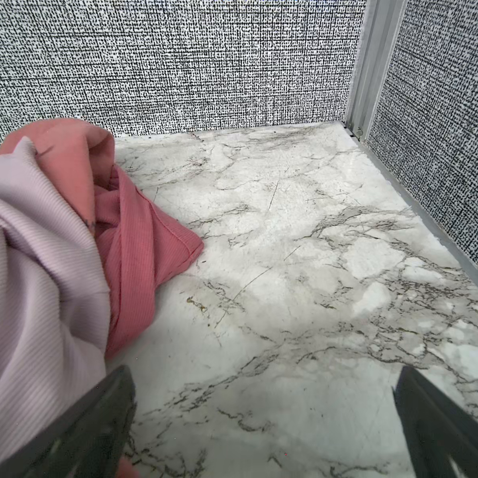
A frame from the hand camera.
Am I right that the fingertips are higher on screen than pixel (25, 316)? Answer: Nope.
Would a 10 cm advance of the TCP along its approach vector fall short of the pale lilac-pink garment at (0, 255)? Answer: Nope
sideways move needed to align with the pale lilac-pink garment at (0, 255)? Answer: It comes to 13 cm left.
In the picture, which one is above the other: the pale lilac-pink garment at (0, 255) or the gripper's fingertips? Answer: In the picture, the pale lilac-pink garment at (0, 255) is above the gripper's fingertips.
